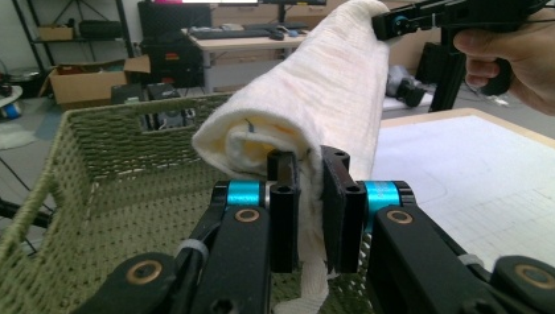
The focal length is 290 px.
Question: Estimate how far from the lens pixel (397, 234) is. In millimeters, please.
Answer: About 64 millimeters from the camera.

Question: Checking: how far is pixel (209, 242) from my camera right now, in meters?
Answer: Roughly 0.070 meters from the viewpoint.

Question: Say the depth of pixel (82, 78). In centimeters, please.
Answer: 213.6 centimeters or so.

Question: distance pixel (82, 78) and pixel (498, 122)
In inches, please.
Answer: Best guess: 99.2 inches.

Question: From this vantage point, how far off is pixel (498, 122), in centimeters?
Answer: 71.5 centimeters from the camera.

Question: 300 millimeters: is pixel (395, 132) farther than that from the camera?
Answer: Yes.

